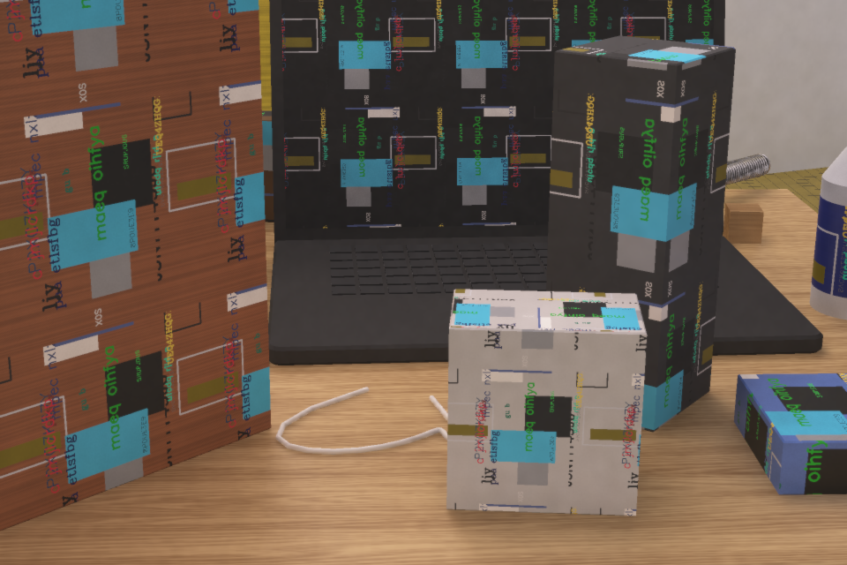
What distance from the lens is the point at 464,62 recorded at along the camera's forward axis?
1.050 m

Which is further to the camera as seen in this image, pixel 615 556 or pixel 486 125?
pixel 486 125

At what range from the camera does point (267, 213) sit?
113.9 centimetres

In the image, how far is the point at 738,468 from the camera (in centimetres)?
71.1

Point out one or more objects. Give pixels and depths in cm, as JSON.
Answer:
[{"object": "box", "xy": [644, 196], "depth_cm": 71.8}]

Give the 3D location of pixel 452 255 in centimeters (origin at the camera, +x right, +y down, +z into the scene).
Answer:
(2.1, -2.0, 101.4)

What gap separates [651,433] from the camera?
2.465 feet

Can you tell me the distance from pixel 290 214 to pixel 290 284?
11.3 cm

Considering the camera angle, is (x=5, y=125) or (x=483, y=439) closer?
(x=5, y=125)

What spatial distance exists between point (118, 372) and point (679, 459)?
0.287 metres

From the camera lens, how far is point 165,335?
2.250 ft

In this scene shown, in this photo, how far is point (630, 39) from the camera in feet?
2.521

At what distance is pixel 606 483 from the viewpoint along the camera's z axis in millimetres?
655

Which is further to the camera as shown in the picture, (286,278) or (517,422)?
(286,278)

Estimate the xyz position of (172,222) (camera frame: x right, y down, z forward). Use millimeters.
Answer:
(-121, -29, 674)

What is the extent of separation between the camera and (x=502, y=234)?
106.4cm

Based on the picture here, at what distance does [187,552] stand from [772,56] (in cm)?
463.8

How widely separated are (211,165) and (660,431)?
0.279m
